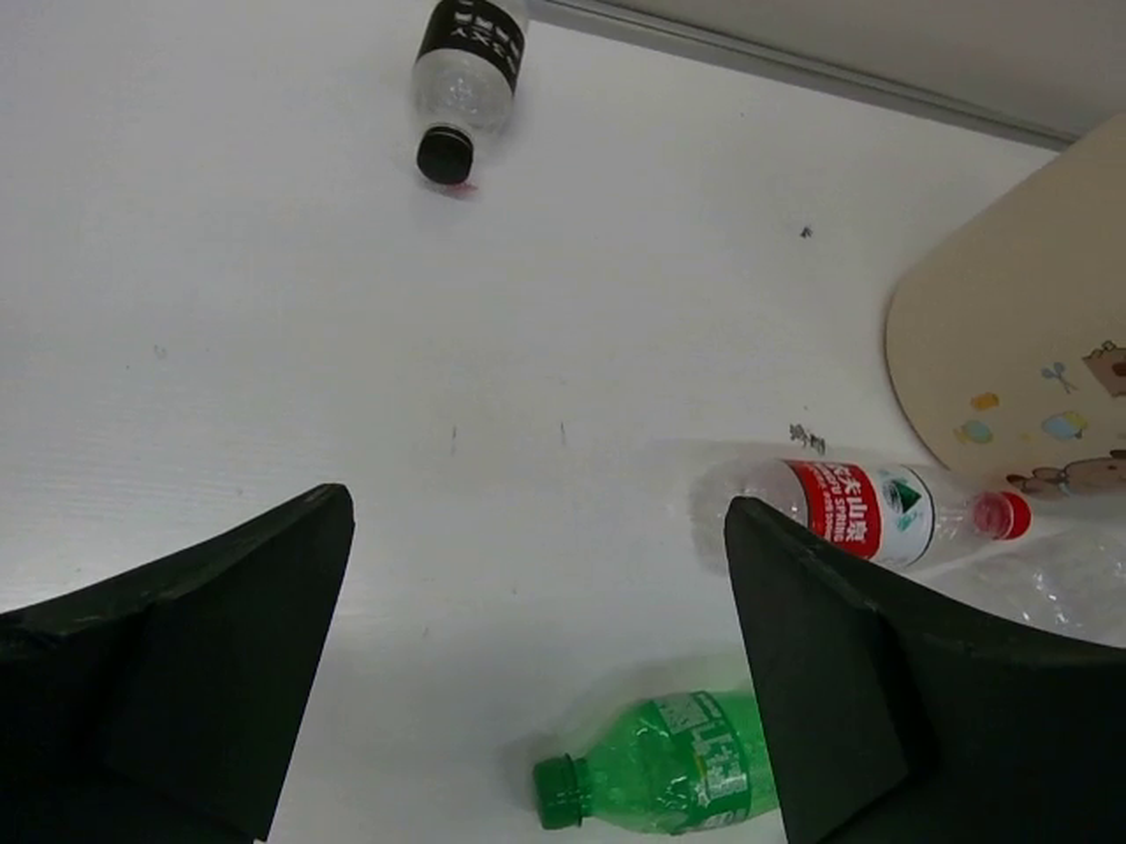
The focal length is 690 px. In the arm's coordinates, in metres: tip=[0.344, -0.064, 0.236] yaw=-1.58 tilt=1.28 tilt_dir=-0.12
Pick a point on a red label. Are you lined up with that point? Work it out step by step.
Red label: pixel (841, 502)
Where the gripper would land if it went straight down: (403, 615)
Error right in the image ~ 0.222 m
Error up in the image ~ 0.063 m
Image right, in the arm's axes = (cos(yaw), sin(yaw)) = (cos(-1.58), sin(-1.58)) = (-0.009, -1.000)
Image up, in the arm's axes = (-sin(yaw), cos(yaw)) = (1.000, -0.009)
Move = error right * image right + error up * image up = 0.222 * (-0.009, -1.000) + 0.063 * (1.000, -0.009) = (0.061, -0.223) m
Target = tip + move = (0.344, -0.064) + (0.061, -0.223) = (0.405, -0.287) m
Distance to move = sqrt(0.061**2 + (-0.223)**2) = 0.231 m
Lined up (within 0.02 m)? 0.231 >= 0.02, so no
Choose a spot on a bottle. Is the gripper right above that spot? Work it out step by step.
Bottle: pixel (467, 69)
Where the gripper would land if it went straight down: (403, 615)
Error right in the image ~ -0.001 m
Error up in the image ~ 0.294 m
Image right, in the arm's axes = (cos(yaw), sin(yaw)) = (cos(-1.58), sin(-1.58)) = (-0.009, -1.000)
Image up, in the arm's axes = (-sin(yaw), cos(yaw)) = (1.000, -0.009)
Move = error right * image right + error up * image up = -0.001 * (-0.009, -1.000) + 0.294 * (1.000, -0.009) = (0.294, -0.002) m
Target = tip + move = (0.344, -0.064) + (0.294, -0.002) = (0.638, -0.066) m
Distance to move = sqrt(0.294**2 + (-0.002)**2) = 0.294 m
Lined up (within 0.02 m)? 0.294 >= 0.02, so no
